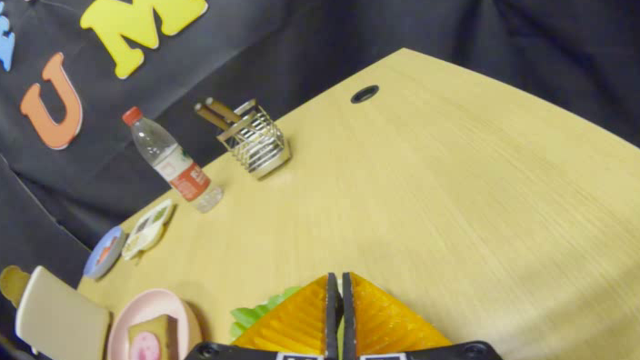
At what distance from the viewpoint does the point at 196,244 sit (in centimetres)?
43.2

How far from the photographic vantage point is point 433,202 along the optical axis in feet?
0.803

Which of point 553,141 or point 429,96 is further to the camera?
point 429,96

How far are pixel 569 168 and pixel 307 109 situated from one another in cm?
53.4

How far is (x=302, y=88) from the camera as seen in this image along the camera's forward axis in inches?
30.16

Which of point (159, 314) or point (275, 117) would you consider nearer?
point (159, 314)

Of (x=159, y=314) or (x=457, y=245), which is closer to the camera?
(x=457, y=245)

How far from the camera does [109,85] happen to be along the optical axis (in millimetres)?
675

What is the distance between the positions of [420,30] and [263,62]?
0.444 meters

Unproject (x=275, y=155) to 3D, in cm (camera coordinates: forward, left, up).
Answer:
(46.2, 7.2, 4.3)

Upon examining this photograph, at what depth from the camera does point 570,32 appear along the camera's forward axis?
1.253 ft

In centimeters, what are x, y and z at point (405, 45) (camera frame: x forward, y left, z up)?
(70.5, -23.0, 42.2)

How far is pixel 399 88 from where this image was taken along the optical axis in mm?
462

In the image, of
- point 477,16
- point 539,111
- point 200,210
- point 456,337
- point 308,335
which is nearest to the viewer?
point 308,335

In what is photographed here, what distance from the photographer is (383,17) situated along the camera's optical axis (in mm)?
661

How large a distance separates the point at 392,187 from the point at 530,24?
0.663 metres

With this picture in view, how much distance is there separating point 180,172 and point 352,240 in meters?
0.334

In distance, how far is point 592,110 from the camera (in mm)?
467

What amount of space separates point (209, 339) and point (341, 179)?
0.269m

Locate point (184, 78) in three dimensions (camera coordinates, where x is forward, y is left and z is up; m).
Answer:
(0.704, 0.386, 0.305)

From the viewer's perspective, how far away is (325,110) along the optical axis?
1.855ft

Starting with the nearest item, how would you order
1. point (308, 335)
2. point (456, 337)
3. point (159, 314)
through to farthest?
point (308, 335), point (456, 337), point (159, 314)

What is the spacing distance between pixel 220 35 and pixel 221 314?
2.372 ft
